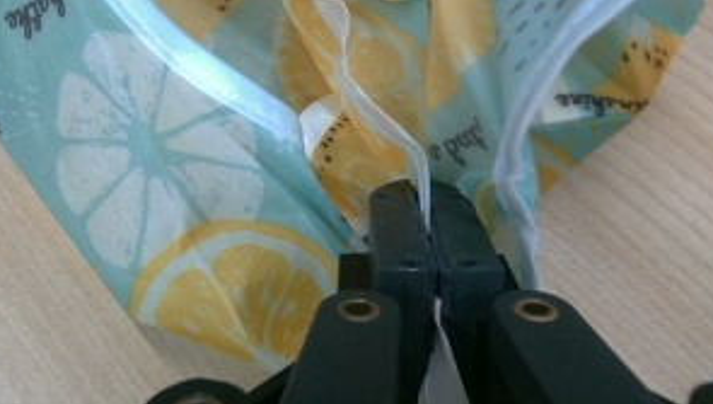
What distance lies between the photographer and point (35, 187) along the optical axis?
10.0 centimetres

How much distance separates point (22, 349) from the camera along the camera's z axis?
0.343ft

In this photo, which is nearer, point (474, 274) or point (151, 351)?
point (474, 274)

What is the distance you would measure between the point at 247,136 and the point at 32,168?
0.04 m

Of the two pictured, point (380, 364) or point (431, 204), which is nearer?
point (380, 364)

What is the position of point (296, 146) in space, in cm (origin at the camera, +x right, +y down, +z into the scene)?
(-1.2, -1.1, 10.5)

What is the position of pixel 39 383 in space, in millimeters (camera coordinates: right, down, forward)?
(-61, 35, 102)

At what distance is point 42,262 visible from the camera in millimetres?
111

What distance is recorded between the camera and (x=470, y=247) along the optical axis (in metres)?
0.08

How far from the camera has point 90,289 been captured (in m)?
0.11

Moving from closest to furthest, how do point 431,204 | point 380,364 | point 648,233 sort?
point 380,364 < point 431,204 < point 648,233

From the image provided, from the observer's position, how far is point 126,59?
0.11 m

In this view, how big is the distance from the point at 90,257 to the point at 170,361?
0.077ft

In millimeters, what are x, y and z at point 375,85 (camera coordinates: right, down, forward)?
(4, -24, 110)

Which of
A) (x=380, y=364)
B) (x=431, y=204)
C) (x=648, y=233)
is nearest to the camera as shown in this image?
(x=380, y=364)

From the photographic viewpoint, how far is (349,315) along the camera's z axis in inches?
2.85

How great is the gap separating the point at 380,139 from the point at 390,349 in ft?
0.16

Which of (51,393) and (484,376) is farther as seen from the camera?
(51,393)

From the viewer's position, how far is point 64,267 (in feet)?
0.36

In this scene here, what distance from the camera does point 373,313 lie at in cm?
7.2

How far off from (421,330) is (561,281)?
4.7cm

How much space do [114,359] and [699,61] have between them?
0.500ft

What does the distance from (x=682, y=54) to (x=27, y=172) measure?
5.96 inches
